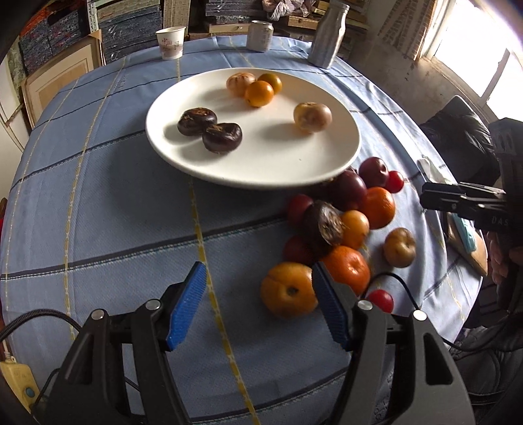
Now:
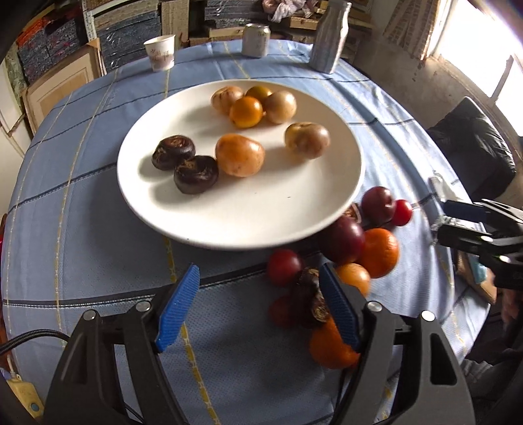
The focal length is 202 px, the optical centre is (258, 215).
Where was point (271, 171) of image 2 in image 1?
[283, 140]
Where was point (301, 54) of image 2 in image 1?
[300, 50]
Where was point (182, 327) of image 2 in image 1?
[206, 273]
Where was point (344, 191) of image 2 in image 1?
[346, 155]
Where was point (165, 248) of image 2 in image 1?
[189, 201]
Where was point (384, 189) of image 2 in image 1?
[379, 159]
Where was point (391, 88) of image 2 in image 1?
[384, 86]
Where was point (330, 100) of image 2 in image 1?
[328, 90]
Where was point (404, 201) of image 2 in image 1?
[396, 172]
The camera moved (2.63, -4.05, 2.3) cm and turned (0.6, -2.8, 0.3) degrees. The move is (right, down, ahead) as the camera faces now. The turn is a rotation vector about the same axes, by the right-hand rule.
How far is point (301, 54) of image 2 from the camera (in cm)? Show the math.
Same point in image 1: (300, 50)
Lens distortion: too large to triangulate
Estimated depth ≈ 43.2 cm
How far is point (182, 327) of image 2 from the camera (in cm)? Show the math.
Same point in image 1: (206, 273)
Lens distortion: too large to triangulate
Estimated depth ≈ 13.7 cm
